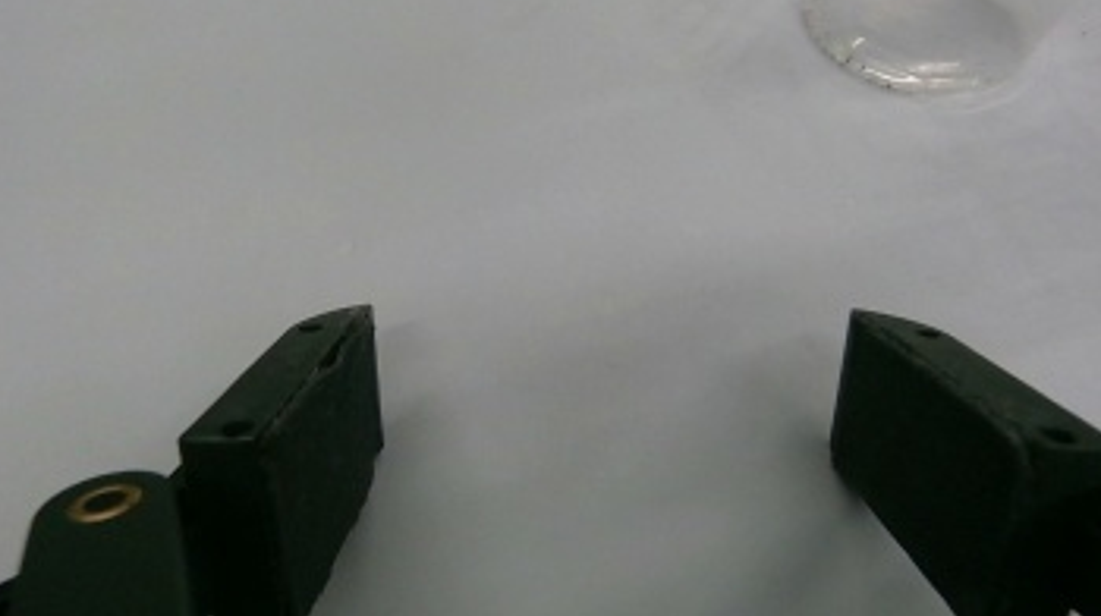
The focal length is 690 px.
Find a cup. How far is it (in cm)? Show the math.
Location: (932, 11)
Edge pixels: (803, 15), (1061, 15)
Size in the image = 1061 - 803 = 258 px
Actual size: about 6.0 cm
Depth = focal length * actual size / size in the image = 690 * 6.0 / 258 = 16.0 cm
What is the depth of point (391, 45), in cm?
15.6
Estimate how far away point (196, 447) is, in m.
0.061
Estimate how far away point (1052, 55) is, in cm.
15.2
